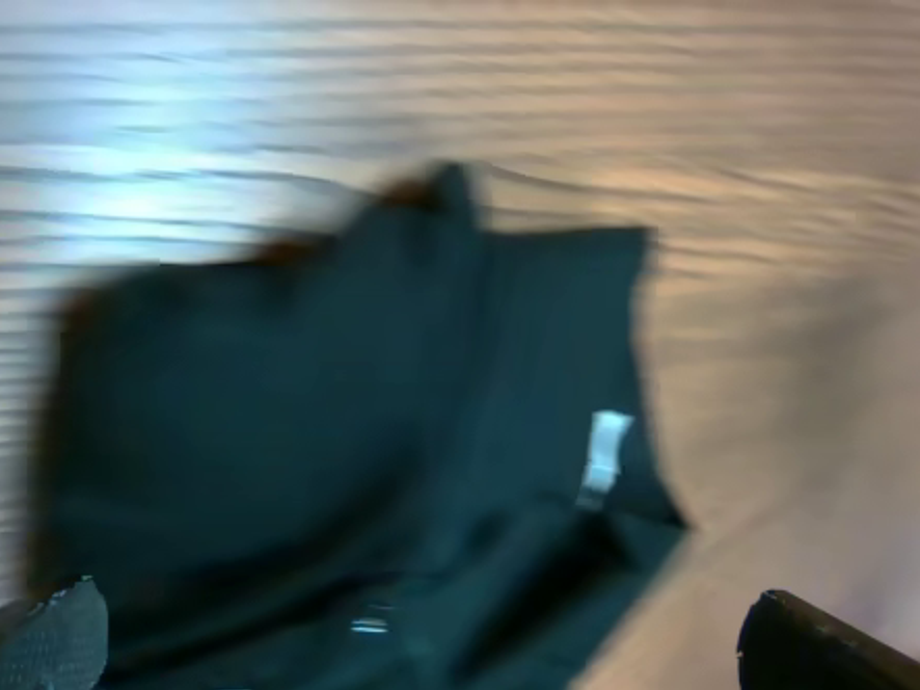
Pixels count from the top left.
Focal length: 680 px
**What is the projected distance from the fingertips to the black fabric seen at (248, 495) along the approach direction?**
6.7 cm

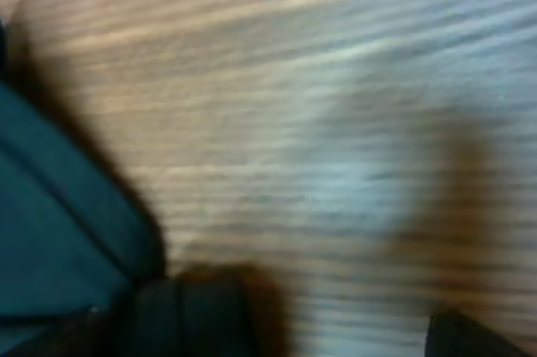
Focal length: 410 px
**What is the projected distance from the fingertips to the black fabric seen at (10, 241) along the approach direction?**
3.1 cm

